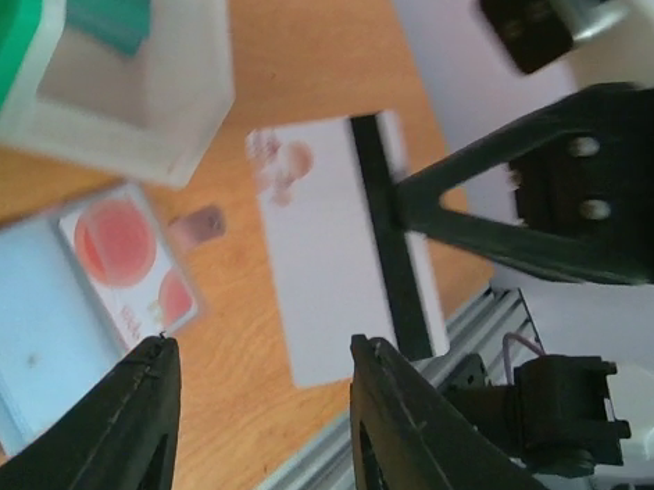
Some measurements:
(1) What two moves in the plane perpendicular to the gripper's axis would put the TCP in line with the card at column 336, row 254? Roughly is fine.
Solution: Go 2 cm right and 3 cm down.
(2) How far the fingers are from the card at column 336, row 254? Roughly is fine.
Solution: 9 cm in a straight line.
